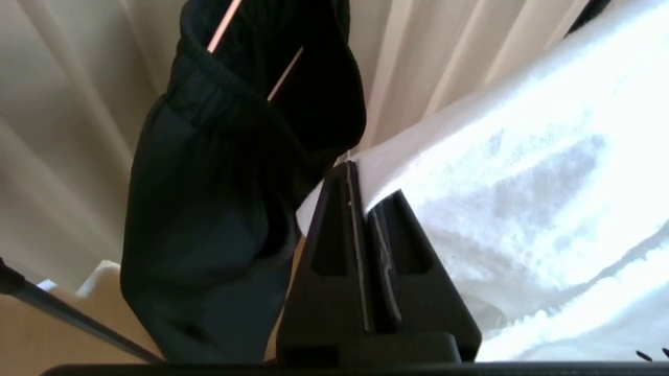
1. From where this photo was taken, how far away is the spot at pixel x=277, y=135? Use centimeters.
24.4 centimeters from the camera.
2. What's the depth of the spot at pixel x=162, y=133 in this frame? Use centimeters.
19.3 centimeters or so.
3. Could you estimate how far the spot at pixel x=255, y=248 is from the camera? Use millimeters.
The spot at pixel x=255, y=248 sits about 297 millimeters away.
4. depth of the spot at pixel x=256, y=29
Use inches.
Roughly 11.8 inches from the viewpoint.
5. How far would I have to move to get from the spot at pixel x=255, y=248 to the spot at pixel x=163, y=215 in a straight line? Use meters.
Roughly 0.104 meters in a straight line.
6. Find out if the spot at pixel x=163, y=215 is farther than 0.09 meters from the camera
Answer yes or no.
Yes.
